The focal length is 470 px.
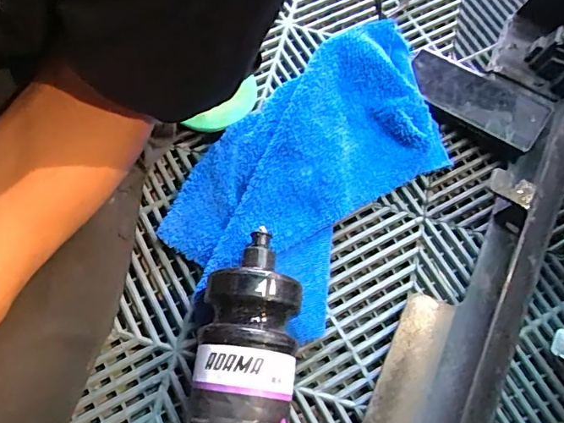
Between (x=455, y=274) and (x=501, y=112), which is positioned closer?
(x=455, y=274)

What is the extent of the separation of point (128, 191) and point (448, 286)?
1.032ft

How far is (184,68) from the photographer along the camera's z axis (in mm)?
253

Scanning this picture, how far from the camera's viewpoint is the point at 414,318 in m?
0.438

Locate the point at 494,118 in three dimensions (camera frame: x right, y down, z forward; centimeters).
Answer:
(23.0, -10.0, 52.8)

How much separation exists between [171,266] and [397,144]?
26.5cm

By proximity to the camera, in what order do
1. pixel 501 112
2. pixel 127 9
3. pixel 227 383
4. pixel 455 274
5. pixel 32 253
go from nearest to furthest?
pixel 127 9 → pixel 32 253 → pixel 227 383 → pixel 455 274 → pixel 501 112

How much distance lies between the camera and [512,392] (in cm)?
43.7

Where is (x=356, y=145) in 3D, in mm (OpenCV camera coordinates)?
(77, -68, 498)

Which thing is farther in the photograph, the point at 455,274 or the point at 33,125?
the point at 455,274

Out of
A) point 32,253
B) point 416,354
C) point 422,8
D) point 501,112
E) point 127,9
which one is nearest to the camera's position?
point 127,9

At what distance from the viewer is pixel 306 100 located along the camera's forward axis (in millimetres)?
473

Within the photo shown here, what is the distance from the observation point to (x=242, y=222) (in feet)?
1.452

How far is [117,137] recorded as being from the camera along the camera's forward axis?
1.006 feet

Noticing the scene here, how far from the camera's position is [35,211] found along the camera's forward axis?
0.935 feet

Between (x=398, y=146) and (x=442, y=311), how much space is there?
173 mm

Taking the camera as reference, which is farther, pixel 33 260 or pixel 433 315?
pixel 433 315

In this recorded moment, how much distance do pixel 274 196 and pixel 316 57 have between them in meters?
0.164

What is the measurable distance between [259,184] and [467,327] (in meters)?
0.232

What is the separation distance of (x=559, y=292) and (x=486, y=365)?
0.465ft

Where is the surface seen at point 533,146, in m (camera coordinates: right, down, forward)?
(0.263, -0.068, 0.512)

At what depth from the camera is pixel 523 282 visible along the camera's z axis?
18.02 inches

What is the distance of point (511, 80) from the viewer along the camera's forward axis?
56.0 cm
